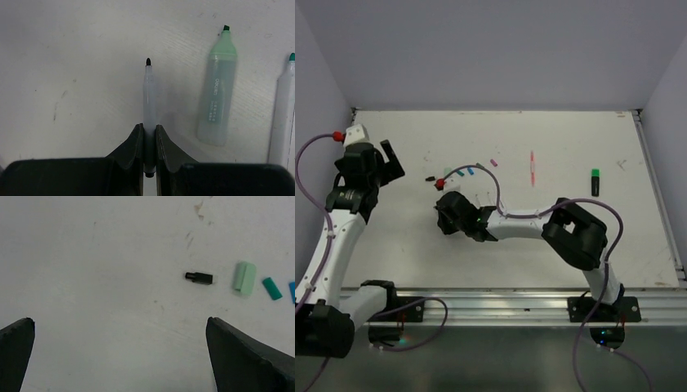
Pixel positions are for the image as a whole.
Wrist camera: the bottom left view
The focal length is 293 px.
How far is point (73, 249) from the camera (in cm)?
36.0
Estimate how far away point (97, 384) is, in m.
0.335
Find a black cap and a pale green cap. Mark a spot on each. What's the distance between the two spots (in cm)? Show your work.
Black cap: at (199, 277), depth ≈ 37.1 cm
Pale green cap: at (245, 278), depth ≈ 37.7 cm
Difference in the image plane ≈ 6.1 cm
Depth difference = 37.7 − 37.1 = 0.6 cm
Distance = √(difference in the image plane² + depth difference²) = √(6.1² + 0.6²) = 6.1 cm
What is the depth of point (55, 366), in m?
0.331
